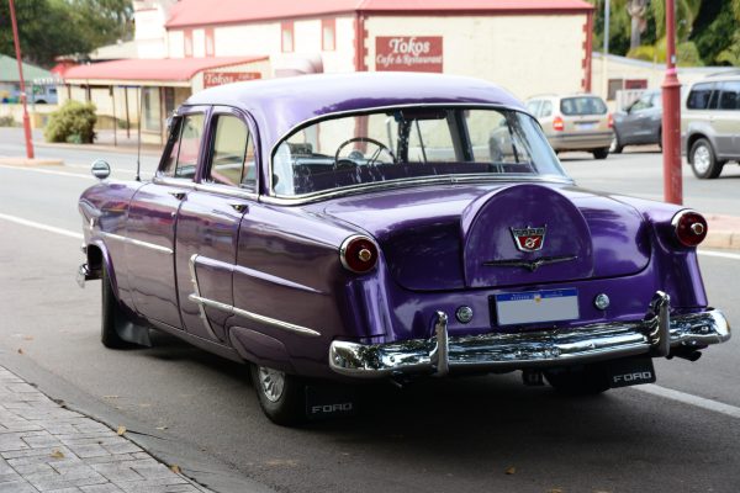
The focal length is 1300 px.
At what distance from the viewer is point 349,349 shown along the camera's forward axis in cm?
540

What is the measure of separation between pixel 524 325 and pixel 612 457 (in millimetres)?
696

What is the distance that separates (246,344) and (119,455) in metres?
1.16

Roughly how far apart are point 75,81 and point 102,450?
50525 mm

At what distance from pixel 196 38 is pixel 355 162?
159 feet

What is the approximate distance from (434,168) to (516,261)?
117cm

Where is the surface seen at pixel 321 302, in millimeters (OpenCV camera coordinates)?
(-209, 240, 5559)

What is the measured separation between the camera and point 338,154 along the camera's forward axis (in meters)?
6.66

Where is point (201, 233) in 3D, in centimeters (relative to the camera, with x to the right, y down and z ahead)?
(-86, -7, 667)

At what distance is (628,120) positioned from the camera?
114 feet

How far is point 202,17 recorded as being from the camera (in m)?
53.4

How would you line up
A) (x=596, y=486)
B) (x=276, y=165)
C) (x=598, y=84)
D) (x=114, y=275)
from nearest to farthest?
1. (x=596, y=486)
2. (x=276, y=165)
3. (x=114, y=275)
4. (x=598, y=84)

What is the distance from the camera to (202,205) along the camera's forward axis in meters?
6.82

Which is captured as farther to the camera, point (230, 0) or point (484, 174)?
point (230, 0)

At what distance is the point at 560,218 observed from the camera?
5699mm

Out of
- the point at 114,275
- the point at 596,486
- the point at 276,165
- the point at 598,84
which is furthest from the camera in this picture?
the point at 598,84

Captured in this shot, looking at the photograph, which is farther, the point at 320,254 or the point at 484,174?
the point at 484,174

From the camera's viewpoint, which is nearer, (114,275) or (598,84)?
(114,275)

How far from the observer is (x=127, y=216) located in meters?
7.78

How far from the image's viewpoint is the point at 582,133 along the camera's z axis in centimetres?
3269

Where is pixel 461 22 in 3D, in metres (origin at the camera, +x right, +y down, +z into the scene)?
(3.09, -7.54, 43.72)

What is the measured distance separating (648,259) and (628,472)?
1.06 metres

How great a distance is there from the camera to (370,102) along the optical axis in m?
6.71
